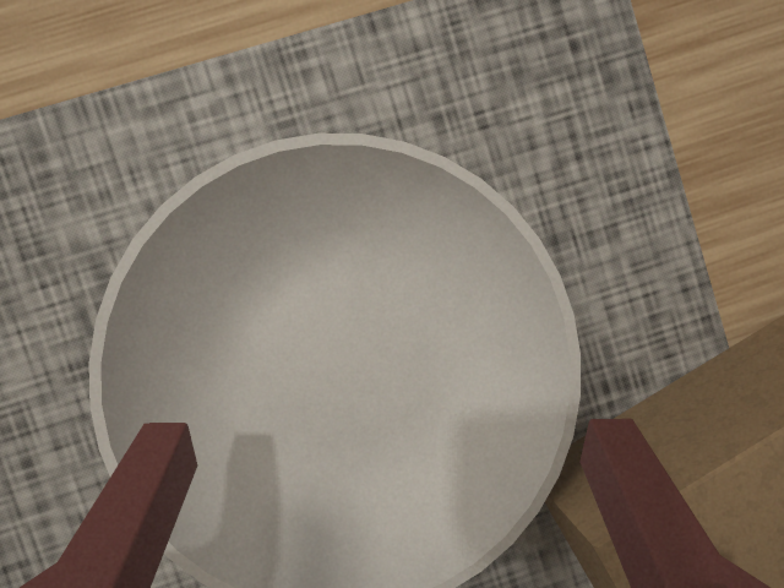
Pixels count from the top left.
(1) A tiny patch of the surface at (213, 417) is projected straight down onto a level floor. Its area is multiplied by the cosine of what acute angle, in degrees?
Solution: about 29 degrees
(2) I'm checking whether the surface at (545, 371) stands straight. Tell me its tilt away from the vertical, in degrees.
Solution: about 36 degrees
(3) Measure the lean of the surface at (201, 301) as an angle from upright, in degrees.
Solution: about 54 degrees
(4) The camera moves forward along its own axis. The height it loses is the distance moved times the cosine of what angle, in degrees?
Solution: about 4 degrees
